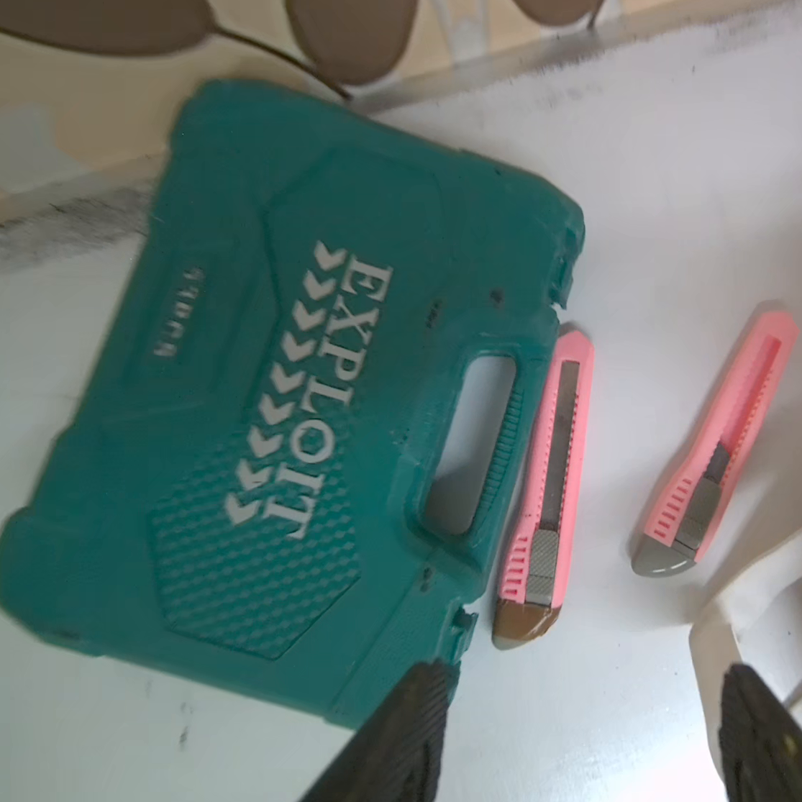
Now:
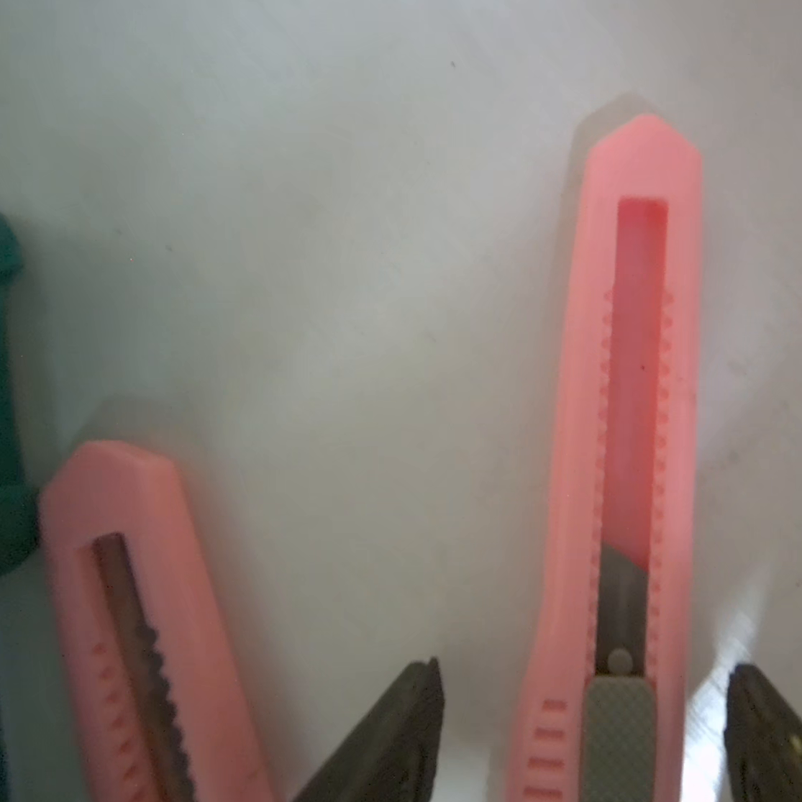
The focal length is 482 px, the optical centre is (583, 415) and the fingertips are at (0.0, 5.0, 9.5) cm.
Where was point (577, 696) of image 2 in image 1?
[695, 481]
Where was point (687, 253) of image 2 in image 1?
[782, 358]
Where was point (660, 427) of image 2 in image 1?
[753, 411]
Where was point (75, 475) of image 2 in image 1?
[569, 337]
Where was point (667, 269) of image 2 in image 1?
[773, 363]
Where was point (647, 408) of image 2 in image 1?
[750, 403]
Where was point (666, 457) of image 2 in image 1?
[751, 421]
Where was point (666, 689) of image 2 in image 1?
[726, 489]
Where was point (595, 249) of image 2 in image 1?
[752, 349]
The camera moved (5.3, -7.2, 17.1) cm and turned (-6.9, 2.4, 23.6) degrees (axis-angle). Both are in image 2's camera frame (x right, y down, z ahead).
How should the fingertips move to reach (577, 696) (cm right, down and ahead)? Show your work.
Same point in image 1: (695, 481)
Lens distortion: small
With the camera's turn undone = (695, 481) rotated by (6.9, -2.4, -23.6) degrees = (679, 378)
Disparity in y = 378 - 696 = -318 px
Pixels from centre = 378 - 415 = -37 px
Depth = (focal length · move down - pixels from centre · move ahead) / disparity = (482 · (-7.2) - (-37) · 17.1) / (-318) = (-3470.4 - (-632.7)) / (-318) = -2837.7 / (-318) = 8.9 cm
Right of the camera ≈ -0.1 cm
Down from the camera ≈ 4.9 cm
From the fingertips = (right, down, depth) - fingertips = (-0.1, 4.9, 8.9) - (0.0, 5.0, 9.5) = (-0.1, -0.1, -0.6) cm
Between the fingers? yes
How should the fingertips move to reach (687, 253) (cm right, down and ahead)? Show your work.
Same point in image 1: (782, 358)
Lens distortion: small, but non-square pixels can throw off triangulation
Depth by eye ≈ 9.2 cm
Right of the camera ≈ 2.0 cm
Down from the camera ≈ -2.9 cm
From the fingertips = (right, down, depth) - fingertips = (2.0, -2.9, 9.2) - (0.0, 5.0, 9.5) = (2.0, -7.9, -0.3) cm
Between the fingers? no
